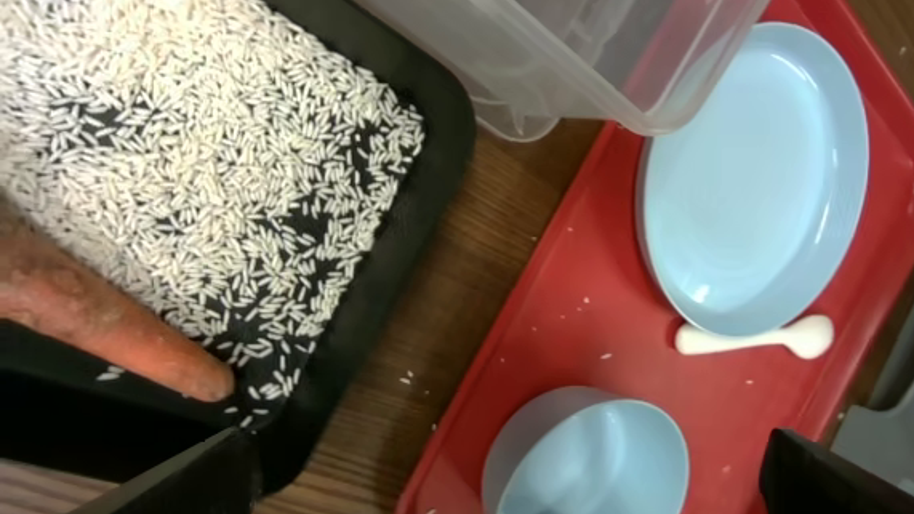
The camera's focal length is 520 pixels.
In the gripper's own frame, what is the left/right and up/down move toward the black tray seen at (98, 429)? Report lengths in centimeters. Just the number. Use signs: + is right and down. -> -16.0, 7.0
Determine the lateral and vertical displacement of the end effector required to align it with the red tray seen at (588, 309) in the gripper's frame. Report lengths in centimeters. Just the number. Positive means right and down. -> 4.3, 7.7
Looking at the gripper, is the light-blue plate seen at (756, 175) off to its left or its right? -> right
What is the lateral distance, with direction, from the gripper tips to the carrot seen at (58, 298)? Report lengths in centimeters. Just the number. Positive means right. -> -15.7
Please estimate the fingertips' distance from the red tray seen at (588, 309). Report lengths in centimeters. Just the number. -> 20.4
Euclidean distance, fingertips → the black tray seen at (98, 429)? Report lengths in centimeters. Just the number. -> 19.2
